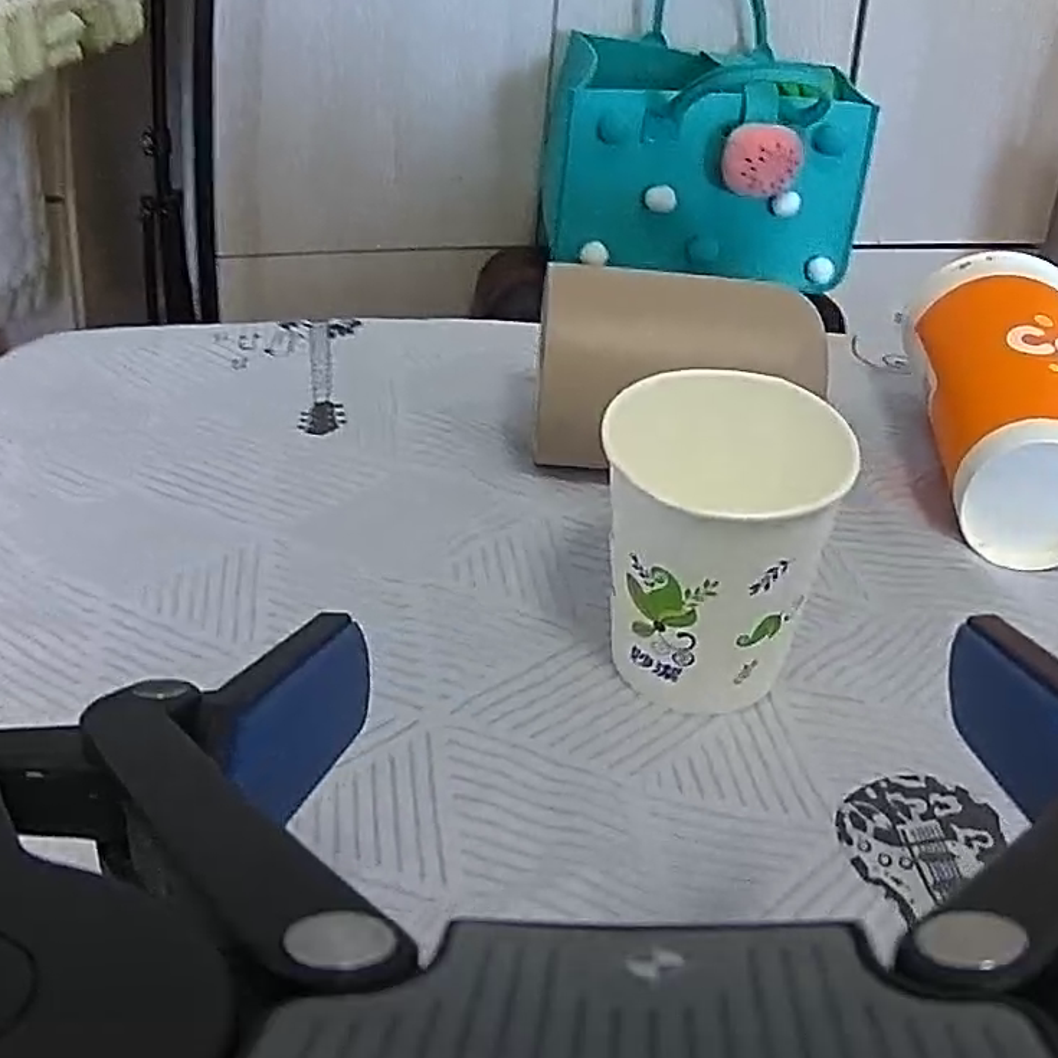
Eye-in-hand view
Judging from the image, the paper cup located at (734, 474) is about 3.8 inches long.
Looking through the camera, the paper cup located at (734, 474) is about 11.3 inches away.
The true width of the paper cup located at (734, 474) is 2.1 inches.
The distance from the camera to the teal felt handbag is 36.2 inches.
